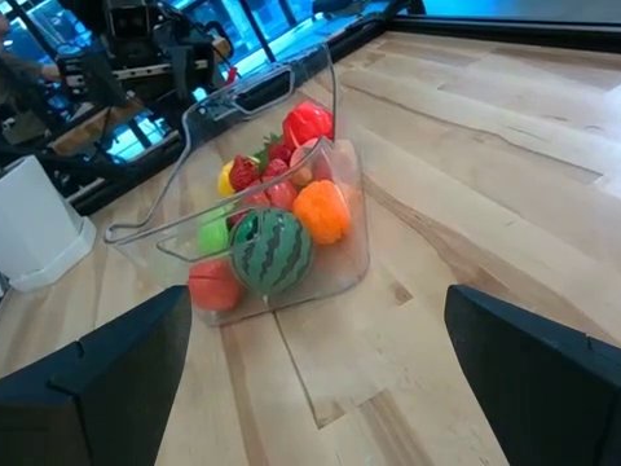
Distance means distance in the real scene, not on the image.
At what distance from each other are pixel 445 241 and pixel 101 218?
559 millimetres

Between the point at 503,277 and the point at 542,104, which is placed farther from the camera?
the point at 542,104

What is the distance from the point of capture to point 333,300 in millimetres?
299

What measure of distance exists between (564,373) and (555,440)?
1.3 cm

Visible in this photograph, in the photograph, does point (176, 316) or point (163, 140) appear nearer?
point (176, 316)

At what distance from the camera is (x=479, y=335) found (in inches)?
3.71

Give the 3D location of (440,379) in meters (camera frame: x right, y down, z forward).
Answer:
(0.067, 0.076, 0.222)

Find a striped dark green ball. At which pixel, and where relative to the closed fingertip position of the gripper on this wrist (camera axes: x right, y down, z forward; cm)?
(271, 253), offset (-3.3, -0.5, 17.7)

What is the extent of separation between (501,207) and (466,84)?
21.1 cm

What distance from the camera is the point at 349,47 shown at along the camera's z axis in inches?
28.38

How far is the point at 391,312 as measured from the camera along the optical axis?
0.880 ft

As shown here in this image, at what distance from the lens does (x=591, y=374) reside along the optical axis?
66 mm

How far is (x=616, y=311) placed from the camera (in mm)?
210

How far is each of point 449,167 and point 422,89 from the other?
17.2 cm

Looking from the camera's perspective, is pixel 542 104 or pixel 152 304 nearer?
pixel 152 304

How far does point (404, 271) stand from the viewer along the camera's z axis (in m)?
0.290

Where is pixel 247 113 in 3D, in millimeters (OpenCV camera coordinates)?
(-107, -202, 708)

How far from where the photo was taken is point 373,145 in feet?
1.449
